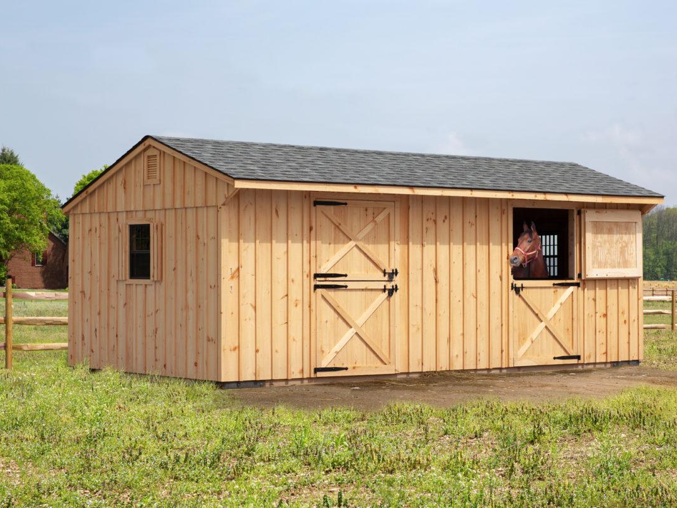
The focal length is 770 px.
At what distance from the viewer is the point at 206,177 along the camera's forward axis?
1106cm

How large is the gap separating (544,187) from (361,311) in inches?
154

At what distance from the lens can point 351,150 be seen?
13.9 m

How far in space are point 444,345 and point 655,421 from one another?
15.2 ft

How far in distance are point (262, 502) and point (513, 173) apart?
9678mm

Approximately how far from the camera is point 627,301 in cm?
1387

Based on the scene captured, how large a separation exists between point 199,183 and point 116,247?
216cm

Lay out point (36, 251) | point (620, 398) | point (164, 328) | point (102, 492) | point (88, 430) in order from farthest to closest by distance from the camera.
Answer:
point (36, 251) → point (164, 328) → point (620, 398) → point (88, 430) → point (102, 492)

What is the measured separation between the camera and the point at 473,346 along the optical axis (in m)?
12.5

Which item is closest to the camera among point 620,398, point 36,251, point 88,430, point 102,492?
point 102,492

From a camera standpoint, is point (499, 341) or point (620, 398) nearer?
point (620, 398)

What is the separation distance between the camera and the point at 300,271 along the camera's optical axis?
11.3 metres

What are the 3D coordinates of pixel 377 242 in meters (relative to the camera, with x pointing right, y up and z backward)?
(0.60, 0.17, -11.81)

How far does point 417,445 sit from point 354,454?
70cm

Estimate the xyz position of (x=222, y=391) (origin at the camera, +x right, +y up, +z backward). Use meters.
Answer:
(-1.56, -1.85, -10.37)

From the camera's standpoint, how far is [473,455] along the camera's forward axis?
6.72 metres

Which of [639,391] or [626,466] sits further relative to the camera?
[639,391]

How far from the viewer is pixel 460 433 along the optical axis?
24.8ft

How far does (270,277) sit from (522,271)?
567cm

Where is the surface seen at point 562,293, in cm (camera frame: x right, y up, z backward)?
(388, -68, -1328)

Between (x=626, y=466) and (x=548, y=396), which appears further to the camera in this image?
(x=548, y=396)

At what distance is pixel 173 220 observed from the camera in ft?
37.9

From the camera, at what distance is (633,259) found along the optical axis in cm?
1376
